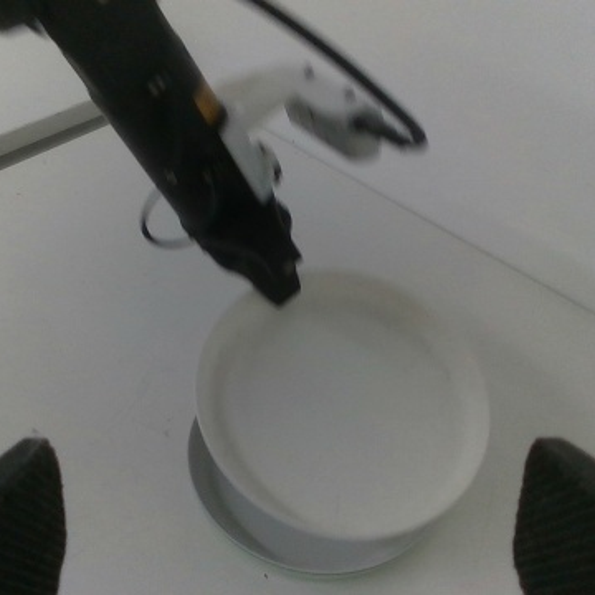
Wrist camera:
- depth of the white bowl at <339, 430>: 0.510 m.
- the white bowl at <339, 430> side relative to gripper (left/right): Right.
